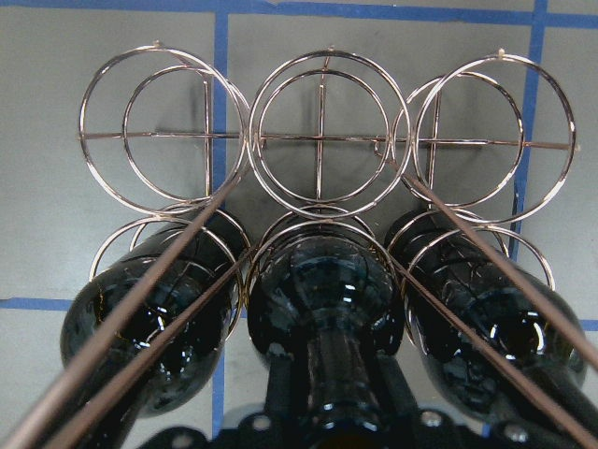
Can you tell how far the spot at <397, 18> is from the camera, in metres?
0.319
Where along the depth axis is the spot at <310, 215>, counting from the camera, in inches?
11.4
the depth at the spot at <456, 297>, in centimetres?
20.5
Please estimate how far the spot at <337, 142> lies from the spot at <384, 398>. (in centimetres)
23.8
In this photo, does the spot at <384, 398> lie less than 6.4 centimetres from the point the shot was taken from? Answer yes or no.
No.
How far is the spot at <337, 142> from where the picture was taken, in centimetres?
33.5
